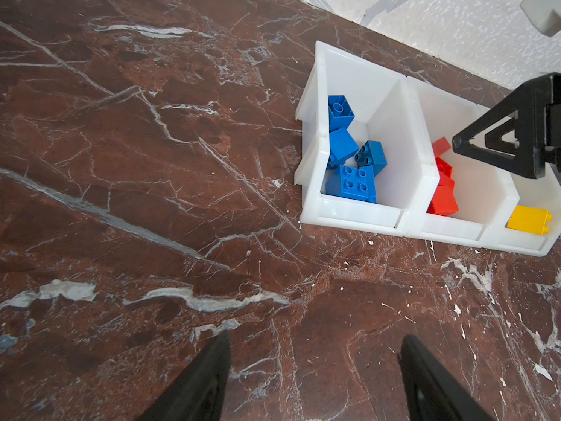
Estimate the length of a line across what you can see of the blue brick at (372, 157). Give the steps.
Real size ≈ 3.5 cm
Endpoints: (361, 146), (383, 168)
Size in pixels = √((383 - 361)² + (168 - 146)²) = 31 px
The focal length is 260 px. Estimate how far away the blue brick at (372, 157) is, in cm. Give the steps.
Distance = focal length × real size / size in pixels = 260 × 3.5 / 31 = 29.4 cm
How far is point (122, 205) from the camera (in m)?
0.21
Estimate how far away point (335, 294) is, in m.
0.25
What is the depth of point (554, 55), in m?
0.62
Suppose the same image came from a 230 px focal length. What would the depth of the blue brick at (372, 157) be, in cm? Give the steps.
Distance = focal length × real size / size in pixels = 230 × 3.5 / 31 = 26.0 cm
